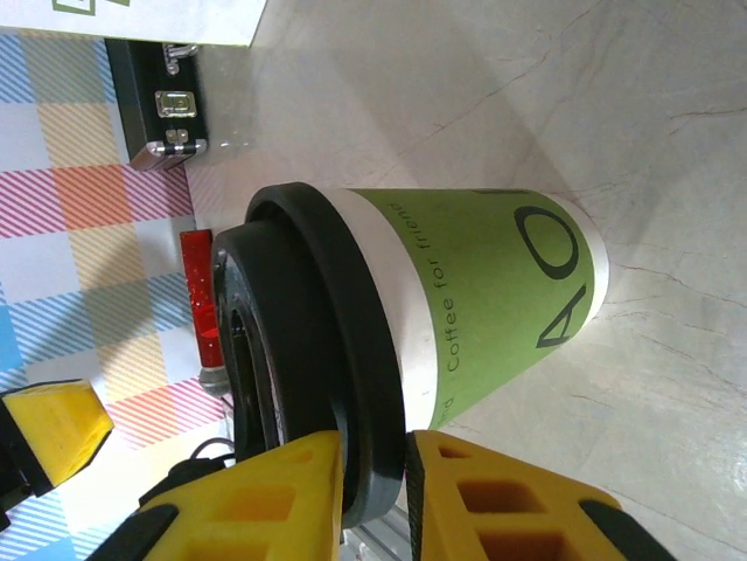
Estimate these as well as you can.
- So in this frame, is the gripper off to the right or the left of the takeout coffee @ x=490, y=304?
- left
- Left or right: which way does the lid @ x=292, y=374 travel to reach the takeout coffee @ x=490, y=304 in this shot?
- right
